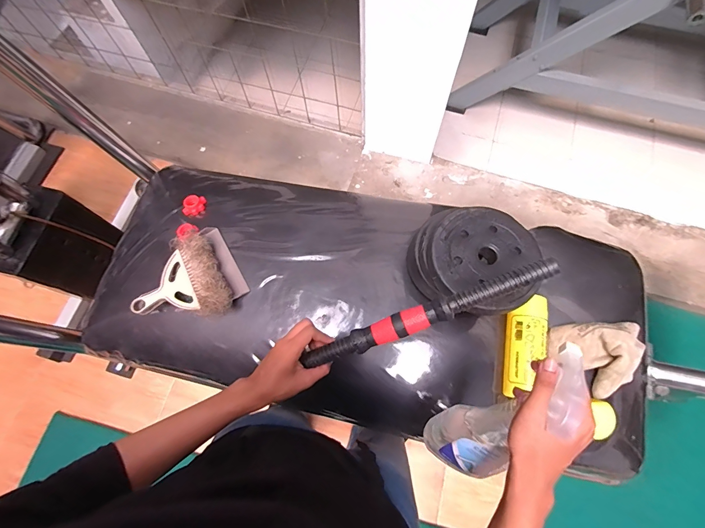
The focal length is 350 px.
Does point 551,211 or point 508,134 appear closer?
point 551,211

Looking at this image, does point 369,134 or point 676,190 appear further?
point 676,190

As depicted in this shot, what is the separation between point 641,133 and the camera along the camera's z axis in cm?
186.7

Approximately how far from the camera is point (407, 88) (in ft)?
3.926

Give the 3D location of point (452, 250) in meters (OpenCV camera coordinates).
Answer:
(0.158, -0.021, 0.554)

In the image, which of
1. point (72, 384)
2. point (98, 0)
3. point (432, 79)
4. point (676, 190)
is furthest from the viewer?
point (676, 190)

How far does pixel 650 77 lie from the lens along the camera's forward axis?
6.281 feet

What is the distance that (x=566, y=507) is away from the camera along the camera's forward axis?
1.422m

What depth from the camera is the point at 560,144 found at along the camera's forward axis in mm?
1863

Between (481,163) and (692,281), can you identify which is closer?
(692,281)

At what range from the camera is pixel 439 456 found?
45.2 cm

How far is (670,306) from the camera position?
4.427 feet

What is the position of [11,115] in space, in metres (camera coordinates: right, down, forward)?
(-1.657, -0.723, 1.702)

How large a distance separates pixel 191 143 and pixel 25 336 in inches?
44.30

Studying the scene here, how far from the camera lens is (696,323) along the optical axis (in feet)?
4.241

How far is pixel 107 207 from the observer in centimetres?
152.5

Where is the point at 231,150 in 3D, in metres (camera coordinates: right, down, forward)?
(-0.550, -0.516, 1.591)

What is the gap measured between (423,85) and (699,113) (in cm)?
157.3

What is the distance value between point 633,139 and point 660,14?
815mm

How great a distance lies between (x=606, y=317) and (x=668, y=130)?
5.973 feet

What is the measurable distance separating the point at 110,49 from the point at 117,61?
58mm

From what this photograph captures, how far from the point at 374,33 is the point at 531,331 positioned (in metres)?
0.936

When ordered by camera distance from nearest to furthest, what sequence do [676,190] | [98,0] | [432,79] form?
[432,79], [98,0], [676,190]
